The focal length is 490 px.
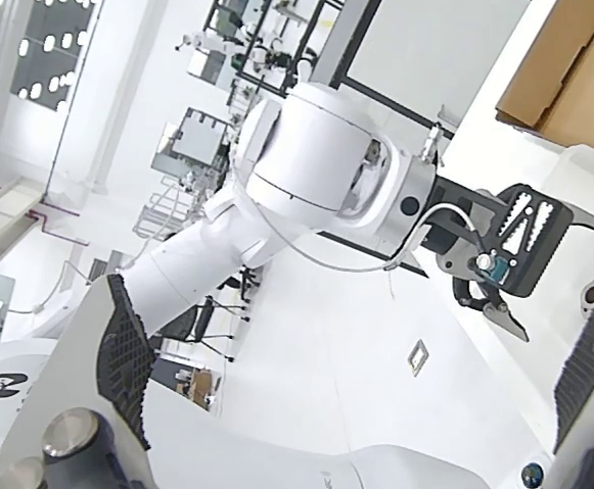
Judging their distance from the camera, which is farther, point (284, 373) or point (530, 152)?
point (284, 373)

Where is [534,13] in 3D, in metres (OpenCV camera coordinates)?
(0.400, -0.402, 0.789)

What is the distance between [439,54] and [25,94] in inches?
245.40

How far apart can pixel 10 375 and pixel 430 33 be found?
94.5 centimetres

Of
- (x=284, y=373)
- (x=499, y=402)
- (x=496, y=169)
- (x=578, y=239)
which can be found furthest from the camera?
(x=284, y=373)

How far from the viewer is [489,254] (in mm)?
320

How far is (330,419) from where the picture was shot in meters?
2.876

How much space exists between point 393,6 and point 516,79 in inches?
16.47

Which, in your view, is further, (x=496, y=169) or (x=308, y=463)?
(x=496, y=169)

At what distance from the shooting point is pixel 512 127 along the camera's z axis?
0.662 metres

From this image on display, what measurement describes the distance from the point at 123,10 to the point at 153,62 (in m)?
0.593

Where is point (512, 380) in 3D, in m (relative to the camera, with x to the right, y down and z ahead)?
(0.248, 0.164, 0.546)

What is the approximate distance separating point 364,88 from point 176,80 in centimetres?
526.0

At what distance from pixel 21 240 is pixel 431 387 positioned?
224.15 inches

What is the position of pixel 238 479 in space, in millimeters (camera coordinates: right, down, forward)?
(-56, 213, 453)

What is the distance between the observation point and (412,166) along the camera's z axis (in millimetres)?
375

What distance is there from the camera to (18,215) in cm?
615.1

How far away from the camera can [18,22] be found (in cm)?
580.9

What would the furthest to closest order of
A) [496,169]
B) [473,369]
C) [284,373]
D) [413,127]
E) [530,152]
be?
[284,373] → [473,369] → [413,127] → [496,169] → [530,152]

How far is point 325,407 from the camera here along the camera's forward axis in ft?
9.891

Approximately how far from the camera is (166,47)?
225.49 inches

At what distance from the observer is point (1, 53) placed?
19.350 feet

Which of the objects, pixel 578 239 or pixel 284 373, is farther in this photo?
pixel 284 373
